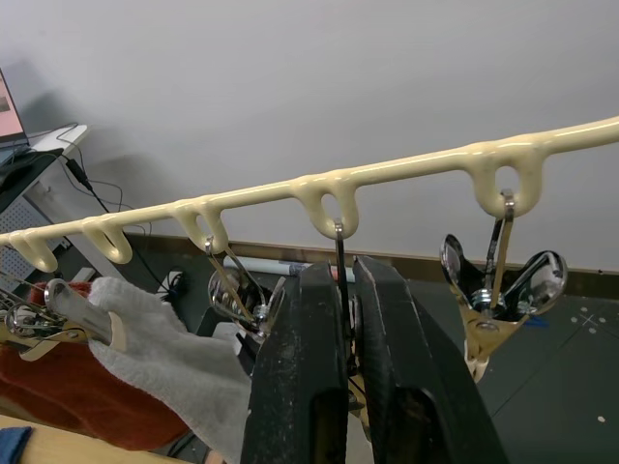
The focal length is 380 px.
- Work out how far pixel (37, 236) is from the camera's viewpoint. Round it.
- 0.16 m.
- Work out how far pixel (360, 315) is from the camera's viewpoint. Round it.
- 0.08 m.
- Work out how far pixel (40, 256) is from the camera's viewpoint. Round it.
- 0.17 m.
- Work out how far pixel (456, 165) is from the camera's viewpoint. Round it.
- 0.10 m.
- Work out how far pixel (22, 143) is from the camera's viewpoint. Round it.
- 1.04 m.
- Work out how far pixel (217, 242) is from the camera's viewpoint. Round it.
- 0.12 m.
